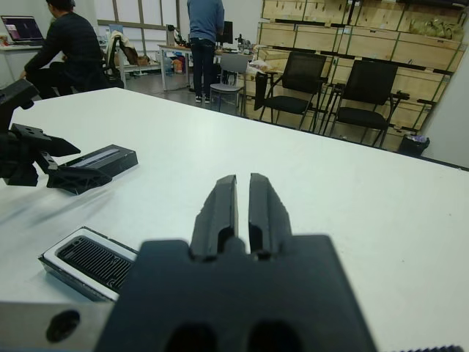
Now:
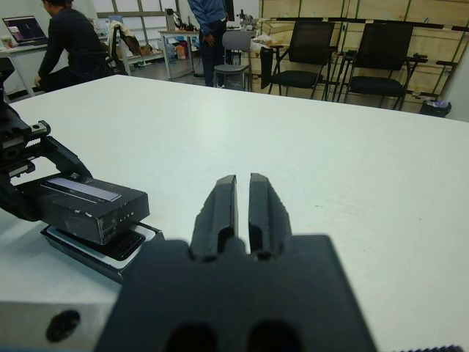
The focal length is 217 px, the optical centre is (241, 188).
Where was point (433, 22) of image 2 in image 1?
[416, 64]
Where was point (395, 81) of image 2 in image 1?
[378, 115]
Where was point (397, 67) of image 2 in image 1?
[381, 101]
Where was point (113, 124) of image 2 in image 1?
[110, 140]
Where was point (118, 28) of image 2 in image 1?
[118, 39]
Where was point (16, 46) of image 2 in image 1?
[11, 44]
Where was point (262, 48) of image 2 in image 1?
[258, 73]
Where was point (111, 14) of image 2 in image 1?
[112, 22]
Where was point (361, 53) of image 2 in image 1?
[349, 87]
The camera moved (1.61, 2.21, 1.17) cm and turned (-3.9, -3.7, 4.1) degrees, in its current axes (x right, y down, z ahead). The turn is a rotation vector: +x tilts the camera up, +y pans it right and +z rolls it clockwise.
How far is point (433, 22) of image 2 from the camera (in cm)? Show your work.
In image 1: (416, 64)
Lens distortion: too large to triangulate
Estimated depth ≈ 185.6 cm
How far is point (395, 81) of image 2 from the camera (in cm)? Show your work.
In image 1: (378, 115)
Lens distortion: small
Corrected for the turn = (378, 115) rotated by (3.9, 3.7, -4.1) degrees = (396, 83)
Shift in y = 83 - 81 = 2 px, too small to triangulate
Estimated depth ≈ 203.6 cm
